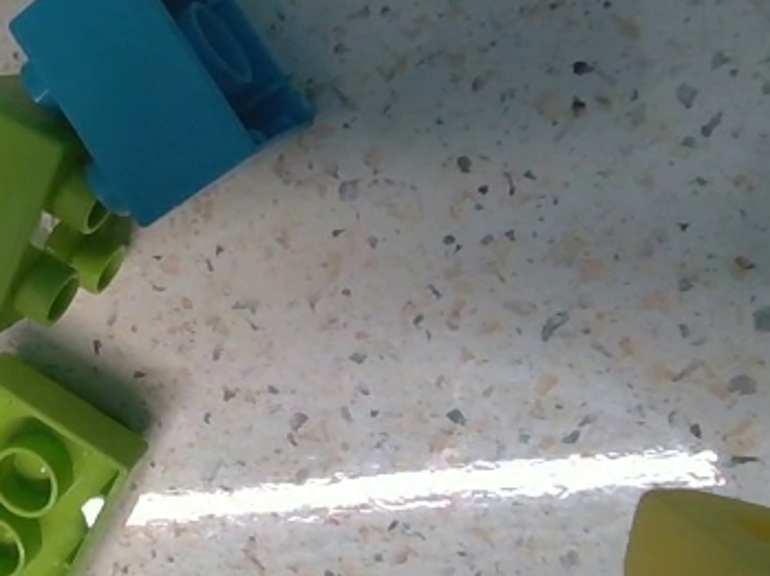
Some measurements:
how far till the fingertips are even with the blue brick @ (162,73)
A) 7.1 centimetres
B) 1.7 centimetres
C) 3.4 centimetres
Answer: C
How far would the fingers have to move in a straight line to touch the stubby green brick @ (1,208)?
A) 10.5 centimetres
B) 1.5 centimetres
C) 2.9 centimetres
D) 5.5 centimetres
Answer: D
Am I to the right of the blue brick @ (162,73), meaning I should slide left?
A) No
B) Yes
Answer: B
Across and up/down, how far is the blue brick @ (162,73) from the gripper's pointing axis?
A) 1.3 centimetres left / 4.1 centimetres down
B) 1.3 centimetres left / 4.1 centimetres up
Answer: B
